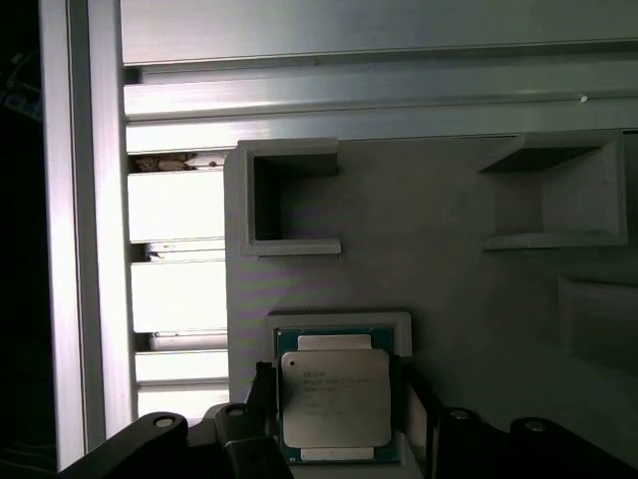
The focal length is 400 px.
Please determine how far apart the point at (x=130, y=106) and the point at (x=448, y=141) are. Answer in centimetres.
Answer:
approx. 14.1 cm
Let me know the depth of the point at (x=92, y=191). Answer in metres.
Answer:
approx. 0.177 m
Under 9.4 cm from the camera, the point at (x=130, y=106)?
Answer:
no
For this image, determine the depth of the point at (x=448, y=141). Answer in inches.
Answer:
approx. 6.6 in
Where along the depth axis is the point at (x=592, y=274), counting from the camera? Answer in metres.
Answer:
approx. 0.165 m
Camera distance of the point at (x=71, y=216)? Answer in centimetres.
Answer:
approx. 17.4 cm
